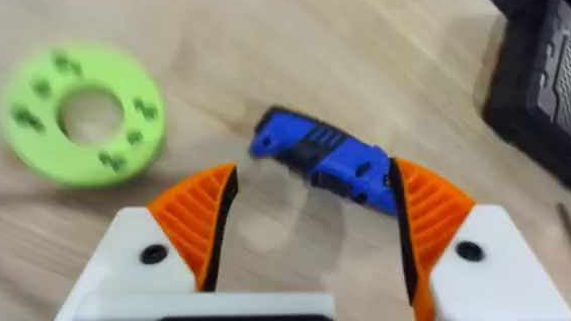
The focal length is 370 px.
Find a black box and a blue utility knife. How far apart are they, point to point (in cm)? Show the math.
Black box: pixel (561, 84), depth ≈ 40.4 cm
Blue utility knife: pixel (323, 162), depth ≈ 28.3 cm
Difference across the image ≈ 27.9 cm
Depth difference = 40.4 − 28.3 = 12.1 cm
Total distance = √(difference across the image² + depth difference²) = √(27.9² + 12.1²) = 30.4 cm
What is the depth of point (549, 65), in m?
0.40
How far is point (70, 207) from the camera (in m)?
0.24
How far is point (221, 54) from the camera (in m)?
0.29
